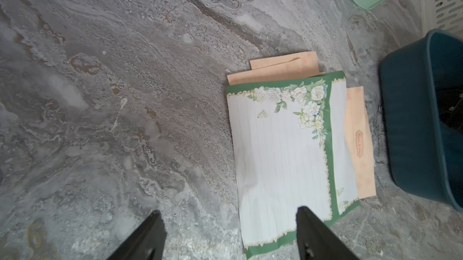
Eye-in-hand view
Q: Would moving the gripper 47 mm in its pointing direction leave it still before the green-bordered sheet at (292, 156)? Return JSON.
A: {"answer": true}
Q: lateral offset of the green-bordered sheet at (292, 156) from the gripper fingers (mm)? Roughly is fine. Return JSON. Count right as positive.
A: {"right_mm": 70}
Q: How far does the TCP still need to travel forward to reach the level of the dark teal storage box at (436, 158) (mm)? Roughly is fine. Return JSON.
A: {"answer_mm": 113}
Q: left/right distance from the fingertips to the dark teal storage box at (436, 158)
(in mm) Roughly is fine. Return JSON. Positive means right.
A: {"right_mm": 263}
